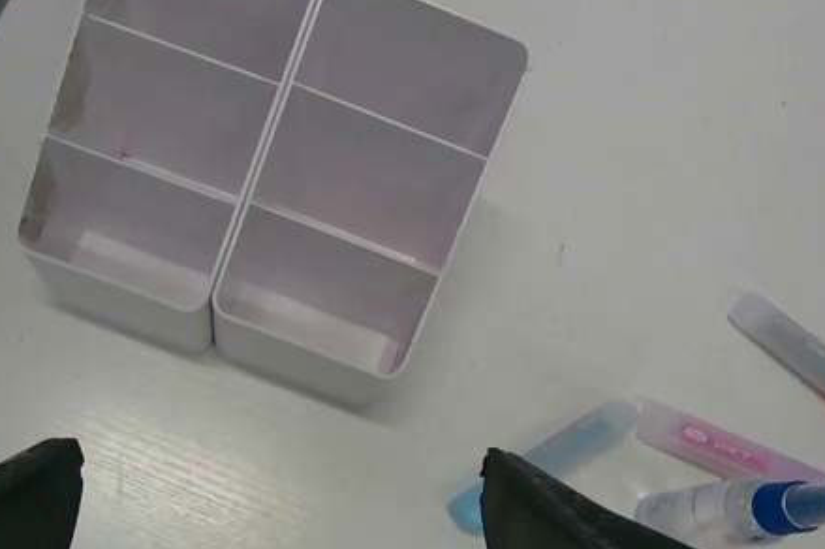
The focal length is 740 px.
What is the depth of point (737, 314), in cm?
44.2
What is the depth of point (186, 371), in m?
0.402
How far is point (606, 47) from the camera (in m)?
0.488
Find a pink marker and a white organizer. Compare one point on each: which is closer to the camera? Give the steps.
Pink marker: pixel (668, 429), depth ≈ 41.5 cm
White organizer: pixel (350, 288), depth ≈ 37.2 cm
Compare the depths: 37.2 < 41.5
Closer to the camera: white organizer
